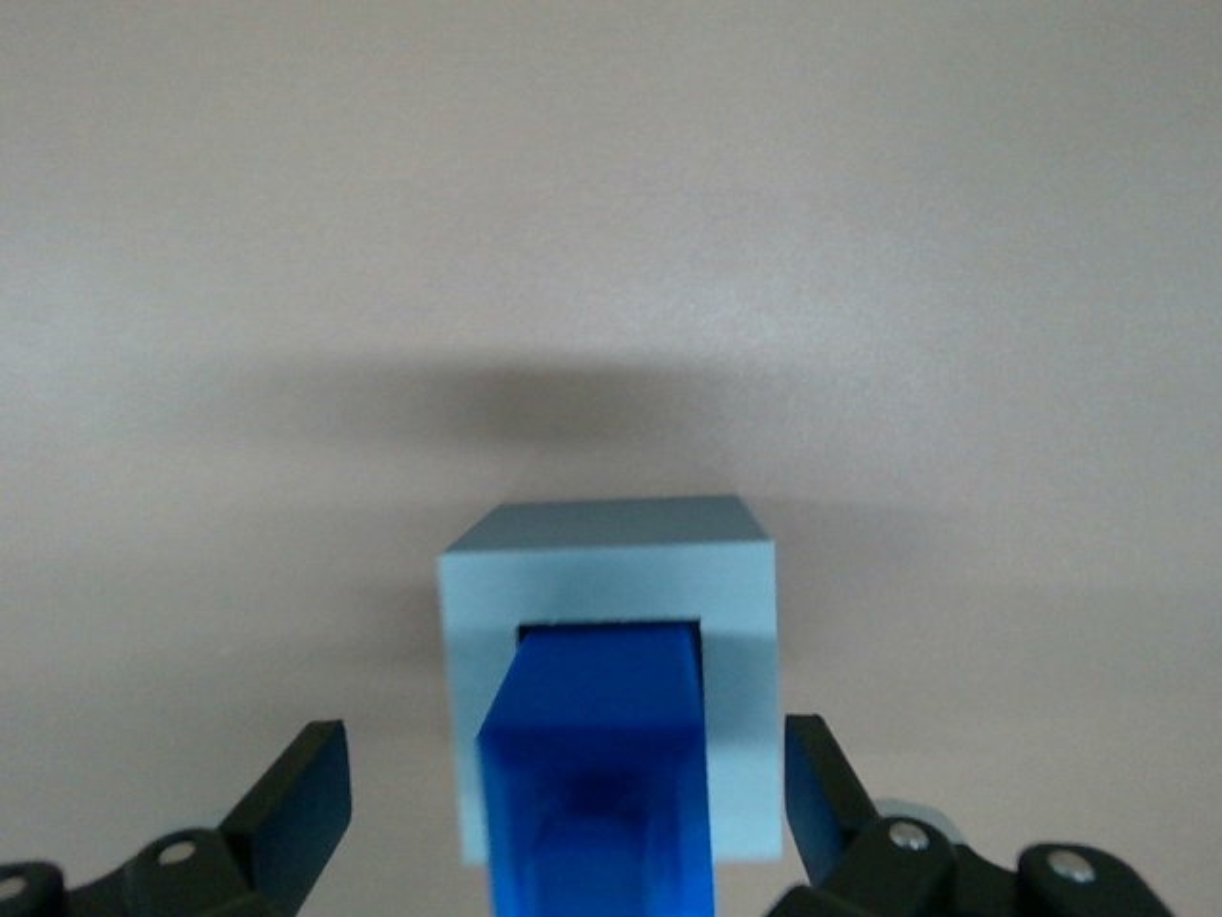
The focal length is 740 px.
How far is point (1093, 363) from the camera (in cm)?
26.1
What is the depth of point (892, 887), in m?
0.09
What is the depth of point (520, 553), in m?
0.20
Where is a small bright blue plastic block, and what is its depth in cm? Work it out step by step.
Location: (592, 736)
Opposite edges: (484, 779), (705, 767)
Size in the image = √((705 - 484)² + (779 - 767)²) = 221 px
Actual size ≈ 4.3 cm
Distance = focal length × actual size / size in the image = 740 × 4.3 / 221 = 14.4 cm
